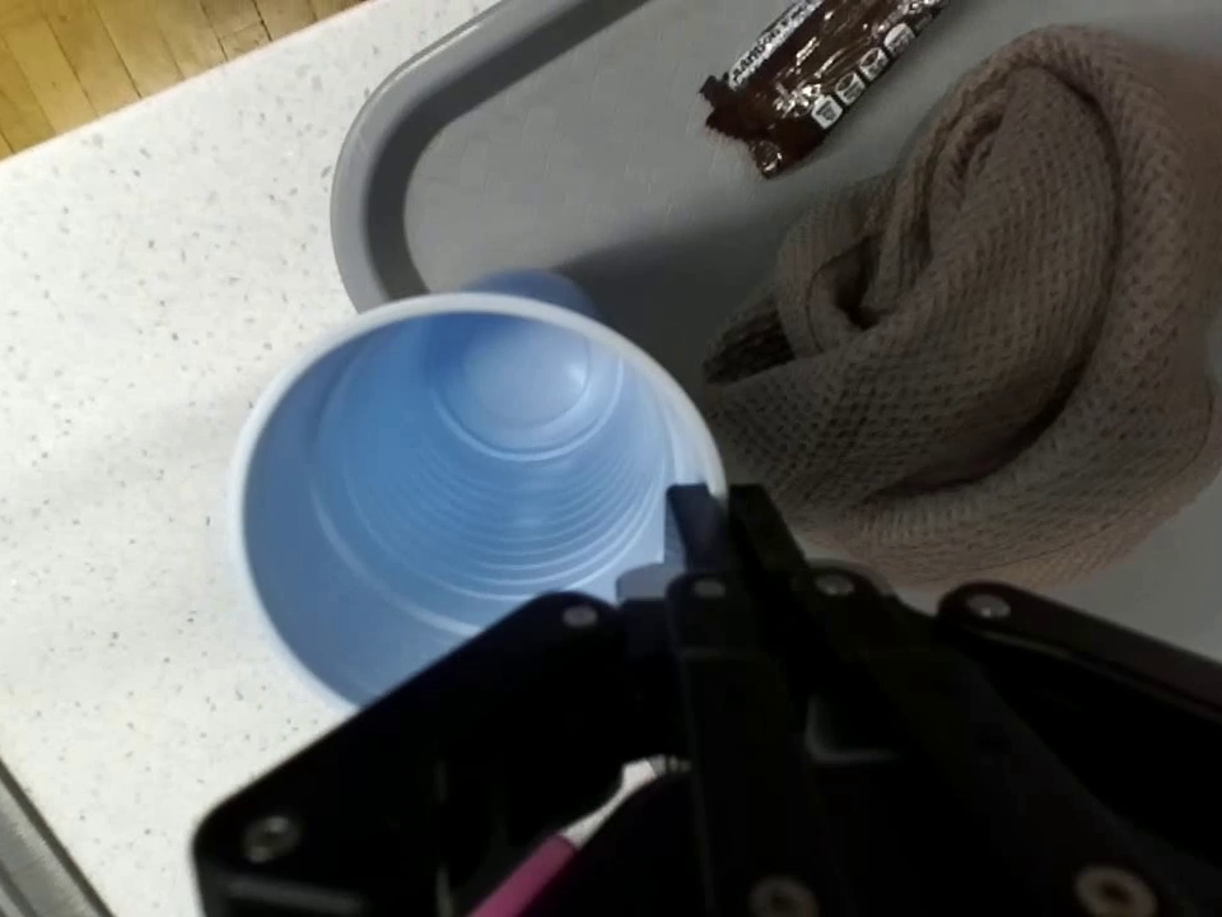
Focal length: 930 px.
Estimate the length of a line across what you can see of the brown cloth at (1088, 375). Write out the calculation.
Actual size ≈ 12.3 cm
Endpoints: (898, 162), (1196, 495)
Size in the image = √((1196 − 898)² + (495 − 162)²) = 447 px
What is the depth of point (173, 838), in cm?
39.6
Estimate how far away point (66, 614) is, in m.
0.357
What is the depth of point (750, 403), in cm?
26.5
